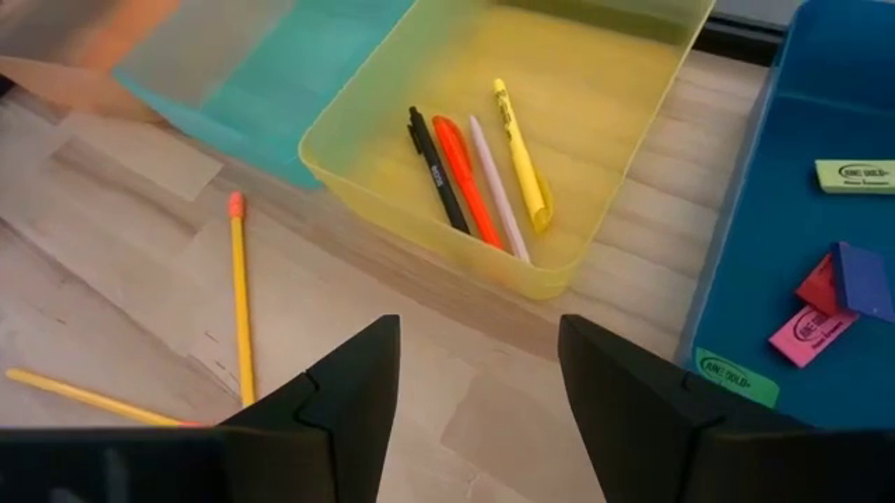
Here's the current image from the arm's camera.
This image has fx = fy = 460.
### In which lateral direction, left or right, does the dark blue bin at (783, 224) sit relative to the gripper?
That's right.

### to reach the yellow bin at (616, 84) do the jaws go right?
yes

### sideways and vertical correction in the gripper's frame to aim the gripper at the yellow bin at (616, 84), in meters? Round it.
You'd move 0.12 m right and 0.05 m up.

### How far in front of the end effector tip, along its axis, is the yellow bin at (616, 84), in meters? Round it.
0.28 m in the pointing direction.

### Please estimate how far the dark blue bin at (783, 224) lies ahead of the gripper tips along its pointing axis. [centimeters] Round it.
Something like 17 cm.

